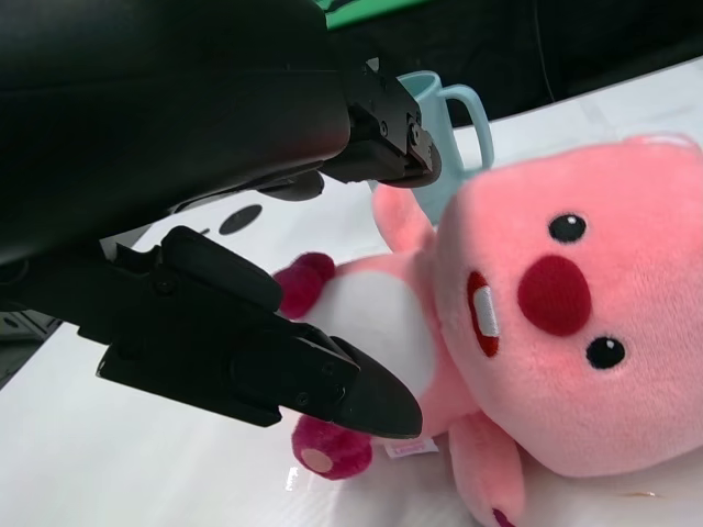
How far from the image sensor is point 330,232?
395mm

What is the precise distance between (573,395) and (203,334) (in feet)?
0.333

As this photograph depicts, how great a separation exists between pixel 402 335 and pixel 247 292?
0.238ft

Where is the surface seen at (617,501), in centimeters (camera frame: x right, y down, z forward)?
(9.2, 8.5, 15.3)

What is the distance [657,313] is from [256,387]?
106mm

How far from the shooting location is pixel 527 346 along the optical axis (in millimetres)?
126

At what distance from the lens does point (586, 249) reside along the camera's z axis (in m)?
0.125

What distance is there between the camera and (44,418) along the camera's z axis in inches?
13.87

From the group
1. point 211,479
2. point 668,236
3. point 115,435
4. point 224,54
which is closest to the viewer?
point 224,54

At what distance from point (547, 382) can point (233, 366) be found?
0.088m

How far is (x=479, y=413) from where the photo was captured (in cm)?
16.6

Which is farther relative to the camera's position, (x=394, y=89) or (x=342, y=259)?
(x=342, y=259)

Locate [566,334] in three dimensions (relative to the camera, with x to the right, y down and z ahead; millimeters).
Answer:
(59, 20, 123)

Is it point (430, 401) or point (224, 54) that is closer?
point (224, 54)

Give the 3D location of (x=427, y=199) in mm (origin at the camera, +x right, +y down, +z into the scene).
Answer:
(52, -47, 320)

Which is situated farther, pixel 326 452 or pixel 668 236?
pixel 326 452

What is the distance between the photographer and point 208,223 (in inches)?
21.39

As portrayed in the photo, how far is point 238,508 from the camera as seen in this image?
0.702 ft

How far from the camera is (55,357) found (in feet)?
1.420

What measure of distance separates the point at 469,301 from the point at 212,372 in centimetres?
8.2

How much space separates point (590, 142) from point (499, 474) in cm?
27.9

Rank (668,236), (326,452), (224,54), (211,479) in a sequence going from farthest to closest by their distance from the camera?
(211,479) > (326,452) > (668,236) > (224,54)

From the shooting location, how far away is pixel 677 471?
6.01 inches
